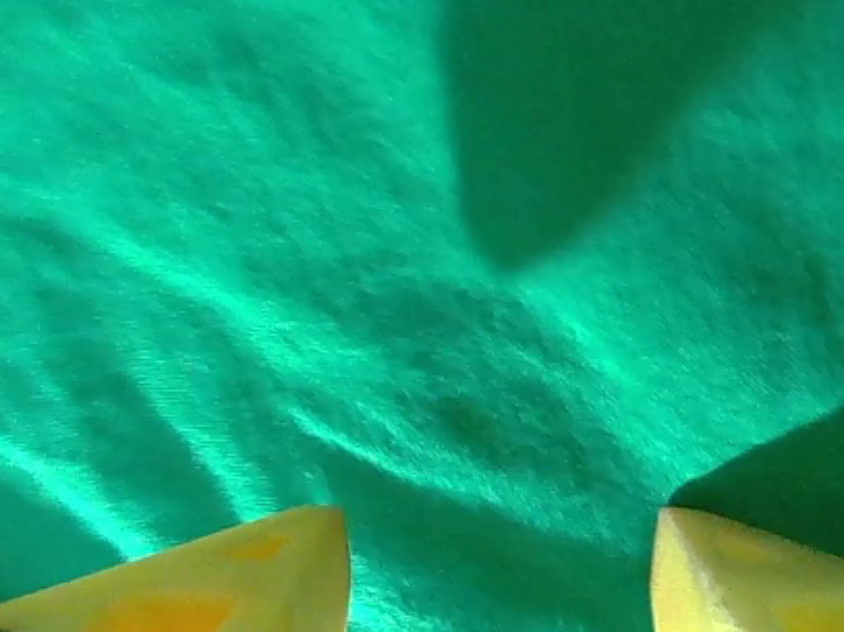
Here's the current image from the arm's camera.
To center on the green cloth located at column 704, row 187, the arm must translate right.
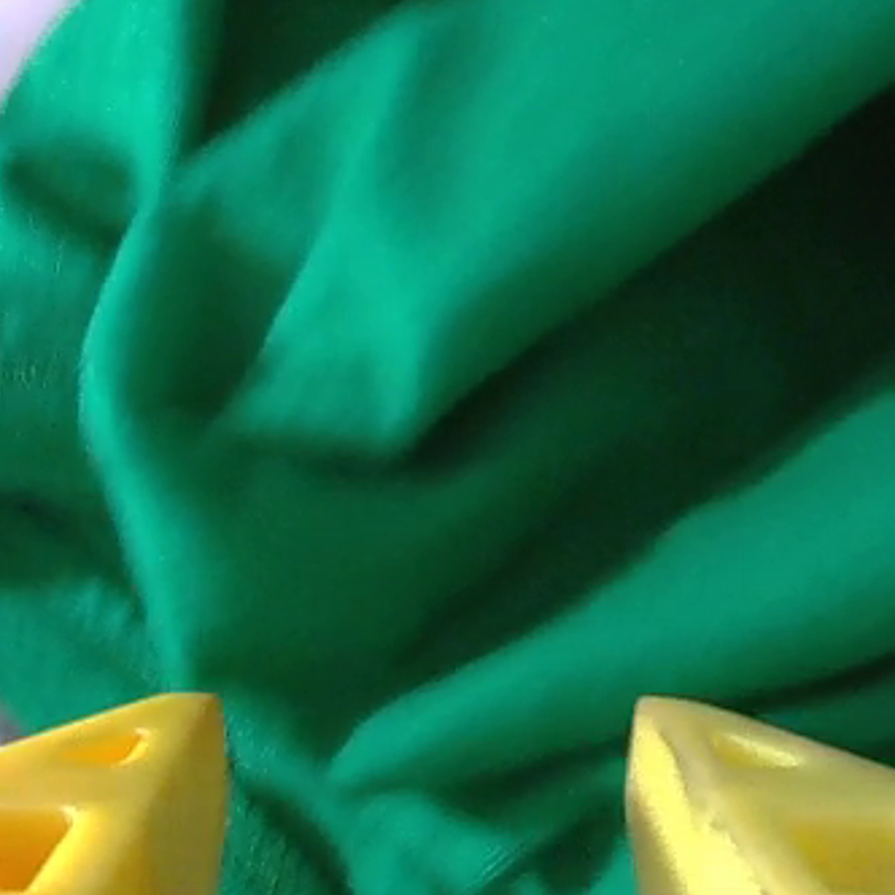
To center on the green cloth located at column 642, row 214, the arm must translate right.
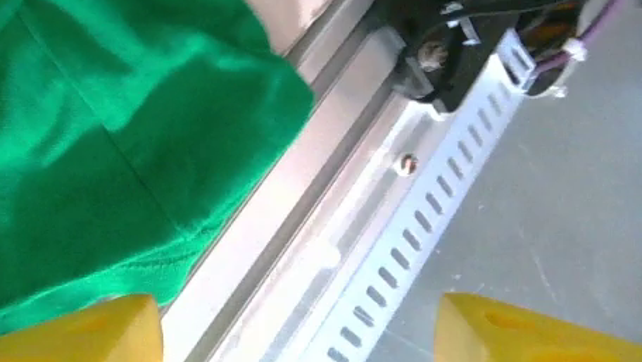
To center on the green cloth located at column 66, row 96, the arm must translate left.
